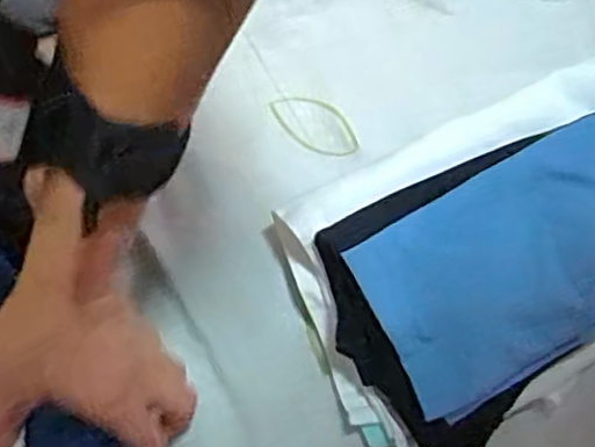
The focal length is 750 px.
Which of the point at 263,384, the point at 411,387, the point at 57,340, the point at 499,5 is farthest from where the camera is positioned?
the point at 499,5

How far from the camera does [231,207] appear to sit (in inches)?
21.39

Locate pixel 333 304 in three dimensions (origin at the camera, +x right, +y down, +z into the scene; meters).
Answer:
(0.024, 0.053, 0.499)

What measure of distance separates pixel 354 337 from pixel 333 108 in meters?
0.190

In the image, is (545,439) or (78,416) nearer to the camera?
(78,416)

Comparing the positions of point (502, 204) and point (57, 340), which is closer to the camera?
point (57, 340)

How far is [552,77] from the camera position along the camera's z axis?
0.544m

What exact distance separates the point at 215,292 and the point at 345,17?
25.0cm

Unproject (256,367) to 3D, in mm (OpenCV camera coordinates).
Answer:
(-26, 96, 515)

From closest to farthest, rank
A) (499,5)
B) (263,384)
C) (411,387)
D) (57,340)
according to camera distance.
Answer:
(57,340) < (411,387) < (263,384) < (499,5)

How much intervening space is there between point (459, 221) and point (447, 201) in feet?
0.050

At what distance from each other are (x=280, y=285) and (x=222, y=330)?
5.0cm

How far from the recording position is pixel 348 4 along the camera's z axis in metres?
0.613

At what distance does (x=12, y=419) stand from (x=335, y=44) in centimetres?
36.9

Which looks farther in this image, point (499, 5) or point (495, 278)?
point (499, 5)

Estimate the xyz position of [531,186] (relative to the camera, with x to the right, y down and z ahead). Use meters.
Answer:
(0.157, -0.025, 0.492)

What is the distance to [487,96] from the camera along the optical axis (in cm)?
58.6

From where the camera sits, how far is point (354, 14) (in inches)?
24.08

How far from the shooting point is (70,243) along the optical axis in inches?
12.90

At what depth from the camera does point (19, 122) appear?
28.8 centimetres

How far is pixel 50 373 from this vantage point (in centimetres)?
34.7

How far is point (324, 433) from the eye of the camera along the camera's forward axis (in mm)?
503

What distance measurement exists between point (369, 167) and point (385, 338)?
0.142 metres
